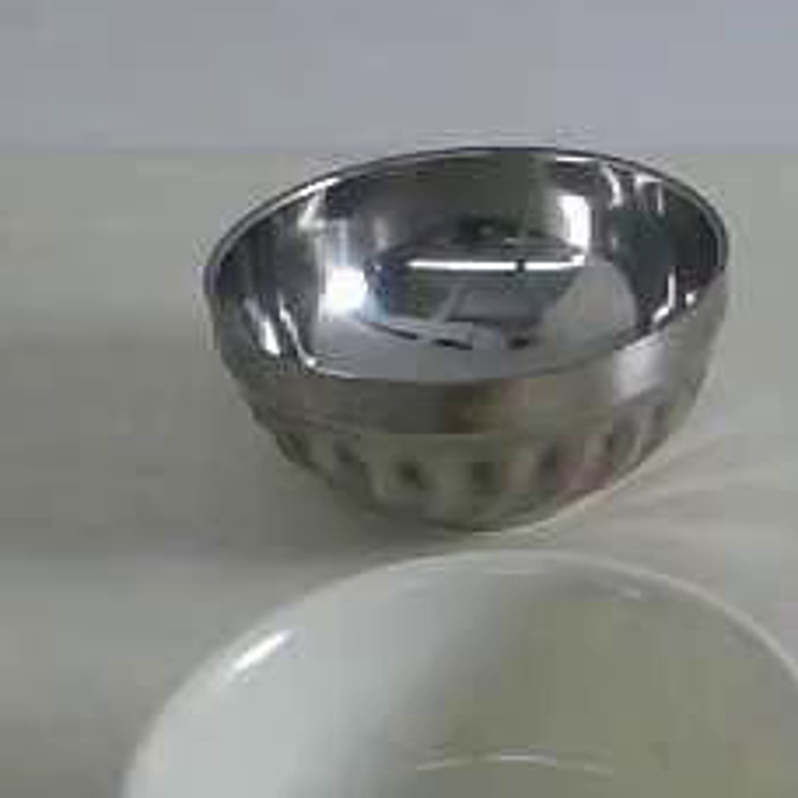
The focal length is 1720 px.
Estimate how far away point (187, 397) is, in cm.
53.4
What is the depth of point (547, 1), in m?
0.645
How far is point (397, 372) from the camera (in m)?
0.479
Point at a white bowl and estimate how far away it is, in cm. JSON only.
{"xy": [477, 789], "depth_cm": 37.6}
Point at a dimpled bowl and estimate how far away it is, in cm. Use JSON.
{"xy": [467, 320], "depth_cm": 49.6}
